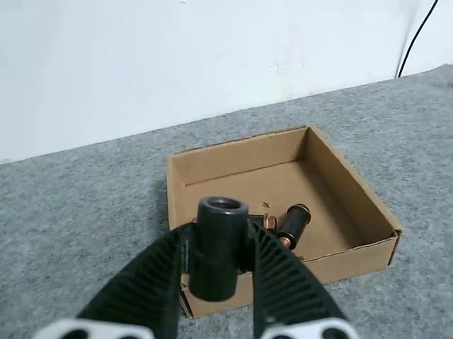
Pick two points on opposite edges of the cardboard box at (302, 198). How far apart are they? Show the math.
Actual span ≈ 20.3 cm
Edges: (176, 154), (399, 233)
Span in pixels = √((399 − 176)² + (233 − 154)²) = 237 px
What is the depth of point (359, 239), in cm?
25.4
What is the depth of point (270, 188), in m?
0.32
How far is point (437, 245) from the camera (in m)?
0.24
